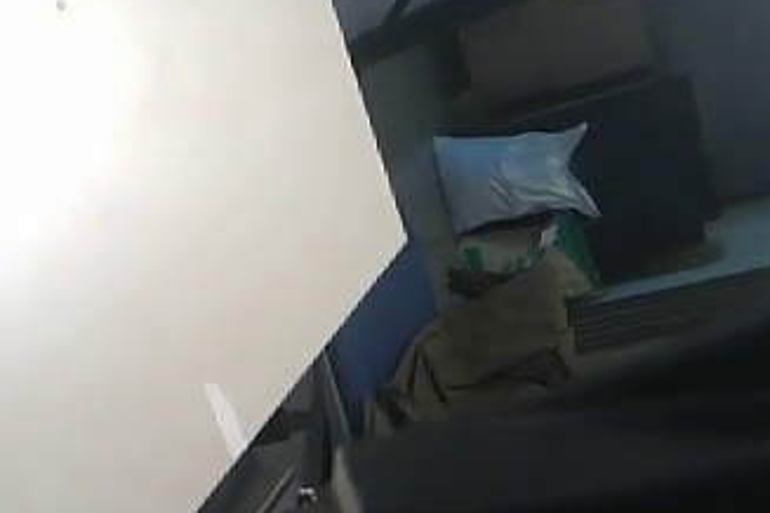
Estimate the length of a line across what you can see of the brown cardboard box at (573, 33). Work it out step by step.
Real size: about 51.4 cm
Edge pixels: (467, 60), (640, 17)
Apparent size = sqrt((640 - 467)^2 + (60 - 17)^2) = 178 px
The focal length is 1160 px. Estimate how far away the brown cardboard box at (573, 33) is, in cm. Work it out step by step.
Depth = focal length * real size / apparent size = 1160 * 51.4 / 178 = 335.0 cm
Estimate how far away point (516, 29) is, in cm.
346.6
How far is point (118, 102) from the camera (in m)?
0.53
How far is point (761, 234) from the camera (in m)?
3.33
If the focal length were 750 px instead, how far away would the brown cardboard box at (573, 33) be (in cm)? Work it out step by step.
Depth = focal length * real size / apparent size = 750 * 51.4 / 178 = 216.6 cm
